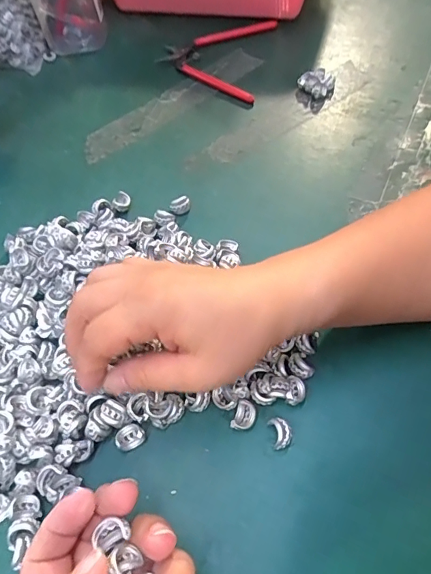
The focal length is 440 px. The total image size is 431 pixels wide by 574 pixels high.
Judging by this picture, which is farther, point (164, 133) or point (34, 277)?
point (164, 133)

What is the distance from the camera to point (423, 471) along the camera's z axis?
9.89 inches

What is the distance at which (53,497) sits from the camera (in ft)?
0.818

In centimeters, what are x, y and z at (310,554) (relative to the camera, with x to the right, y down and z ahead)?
(5.1, 14.4, 23.5)

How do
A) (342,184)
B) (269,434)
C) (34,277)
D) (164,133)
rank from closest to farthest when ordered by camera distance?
(269,434), (34,277), (342,184), (164,133)

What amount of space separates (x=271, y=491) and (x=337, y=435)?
0.172 feet

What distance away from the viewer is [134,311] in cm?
21.3

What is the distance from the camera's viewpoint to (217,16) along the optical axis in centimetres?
53.9

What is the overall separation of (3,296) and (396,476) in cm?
28.2

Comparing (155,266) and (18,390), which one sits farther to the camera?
(18,390)

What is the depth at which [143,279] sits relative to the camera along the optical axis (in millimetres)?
226

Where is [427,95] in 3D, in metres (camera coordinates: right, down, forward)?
(0.213, -0.192, 0.439)

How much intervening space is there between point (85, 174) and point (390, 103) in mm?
309

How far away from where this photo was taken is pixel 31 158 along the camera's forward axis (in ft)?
1.422

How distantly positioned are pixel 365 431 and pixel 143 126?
13.89 inches

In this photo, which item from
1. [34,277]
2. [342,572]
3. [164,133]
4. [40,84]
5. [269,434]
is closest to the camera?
[342,572]

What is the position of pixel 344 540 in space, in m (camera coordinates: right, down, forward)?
(0.070, 0.137, 0.237)

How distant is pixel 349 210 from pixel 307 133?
0.103m

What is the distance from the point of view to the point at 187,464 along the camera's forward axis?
266mm

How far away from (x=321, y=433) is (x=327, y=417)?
11mm

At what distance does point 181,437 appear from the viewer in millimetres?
274

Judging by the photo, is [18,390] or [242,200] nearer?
[18,390]

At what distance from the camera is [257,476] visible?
259mm
